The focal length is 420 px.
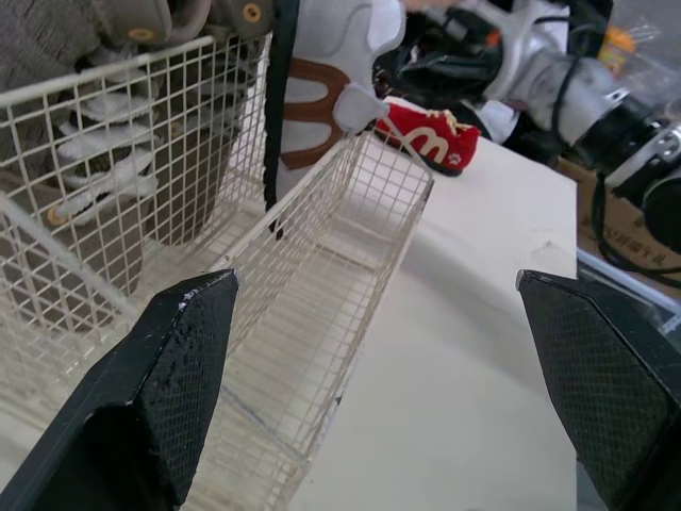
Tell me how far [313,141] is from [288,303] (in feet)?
0.482

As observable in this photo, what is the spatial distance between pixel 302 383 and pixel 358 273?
0.429ft

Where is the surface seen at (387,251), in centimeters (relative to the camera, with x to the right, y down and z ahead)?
(4.5, -0.2, 42.5)

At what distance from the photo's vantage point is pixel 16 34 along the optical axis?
13.5 centimetres

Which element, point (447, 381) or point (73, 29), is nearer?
point (73, 29)

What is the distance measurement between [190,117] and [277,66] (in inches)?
2.23

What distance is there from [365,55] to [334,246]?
0.699 ft

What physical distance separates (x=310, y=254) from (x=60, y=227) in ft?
0.754

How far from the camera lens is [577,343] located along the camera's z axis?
7.7 cm

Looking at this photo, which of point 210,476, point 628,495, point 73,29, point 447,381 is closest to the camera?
point 628,495

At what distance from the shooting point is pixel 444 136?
557 millimetres

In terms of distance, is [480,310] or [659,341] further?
[480,310]

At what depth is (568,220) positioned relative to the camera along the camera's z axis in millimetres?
596

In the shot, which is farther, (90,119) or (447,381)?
(447,381)

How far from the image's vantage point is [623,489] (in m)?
0.065

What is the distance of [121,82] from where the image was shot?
0.169 m

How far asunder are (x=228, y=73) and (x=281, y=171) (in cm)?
6.4

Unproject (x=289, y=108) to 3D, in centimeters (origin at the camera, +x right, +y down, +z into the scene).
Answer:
(-3.0, -8.2, 23.6)

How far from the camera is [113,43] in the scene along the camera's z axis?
0.512 ft

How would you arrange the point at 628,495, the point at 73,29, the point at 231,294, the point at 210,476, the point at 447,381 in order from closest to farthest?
the point at 628,495
the point at 231,294
the point at 73,29
the point at 210,476
the point at 447,381

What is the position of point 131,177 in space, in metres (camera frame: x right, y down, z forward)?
(-0.107, -0.039, 0.209)

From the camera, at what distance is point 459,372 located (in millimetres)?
340

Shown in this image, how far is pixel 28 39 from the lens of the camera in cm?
13.7
